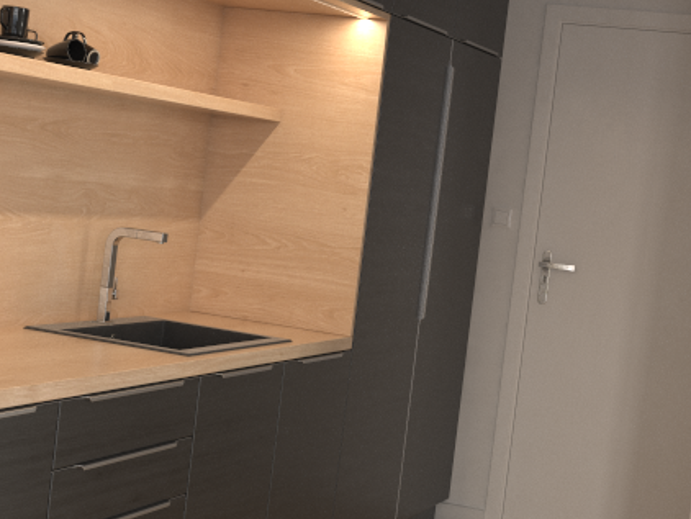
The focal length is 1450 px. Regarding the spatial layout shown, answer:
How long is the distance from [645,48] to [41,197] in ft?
8.36

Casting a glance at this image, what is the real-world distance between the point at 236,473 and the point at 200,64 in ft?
4.69

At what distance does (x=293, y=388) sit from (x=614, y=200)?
1.83 m

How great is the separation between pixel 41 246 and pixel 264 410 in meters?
0.77

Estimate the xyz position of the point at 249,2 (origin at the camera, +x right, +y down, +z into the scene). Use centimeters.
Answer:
(-30, -82, 465)

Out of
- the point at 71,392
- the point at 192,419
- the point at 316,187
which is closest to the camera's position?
the point at 71,392

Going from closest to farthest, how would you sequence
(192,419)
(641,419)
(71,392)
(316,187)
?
(71,392) → (192,419) → (316,187) → (641,419)

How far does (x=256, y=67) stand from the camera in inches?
190

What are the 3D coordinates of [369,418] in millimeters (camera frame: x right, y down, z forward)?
(83, 539, 4950)

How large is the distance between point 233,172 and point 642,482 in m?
2.03

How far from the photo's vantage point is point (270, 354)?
419cm

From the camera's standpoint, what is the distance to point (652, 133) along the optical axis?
5533mm

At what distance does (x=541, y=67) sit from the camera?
5699mm

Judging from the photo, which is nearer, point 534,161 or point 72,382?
point 72,382

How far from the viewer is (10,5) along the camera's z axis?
142 inches

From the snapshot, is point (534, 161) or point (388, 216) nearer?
point (388, 216)

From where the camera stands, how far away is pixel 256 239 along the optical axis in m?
4.84

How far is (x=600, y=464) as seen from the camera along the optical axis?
5.63 metres

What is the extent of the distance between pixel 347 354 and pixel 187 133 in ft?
2.91

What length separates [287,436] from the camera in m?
4.36

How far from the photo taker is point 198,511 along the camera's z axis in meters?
3.91

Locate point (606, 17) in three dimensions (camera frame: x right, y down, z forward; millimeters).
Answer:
(1018, -946, 5592)

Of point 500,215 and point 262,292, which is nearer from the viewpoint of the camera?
point 262,292
